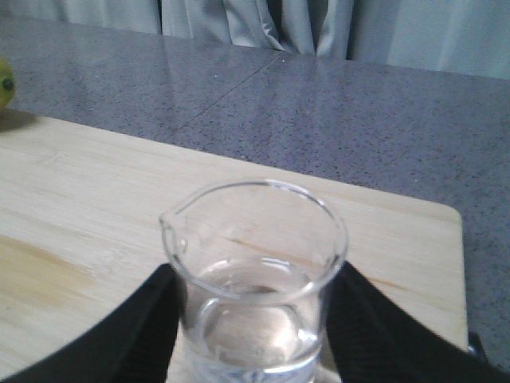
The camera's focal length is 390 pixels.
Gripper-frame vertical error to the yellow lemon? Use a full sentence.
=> The tool-frame vertical offset from the gripper line to the yellow lemon comes out to 1.5 inches up.
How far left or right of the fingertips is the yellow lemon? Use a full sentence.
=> The left/right gap between the gripper fingers and the yellow lemon measures 6.7 inches left.
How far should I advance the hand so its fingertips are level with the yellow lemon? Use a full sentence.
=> Moving straight along its axis, the tool tip reaches the level of the yellow lemon after 7.2 inches.
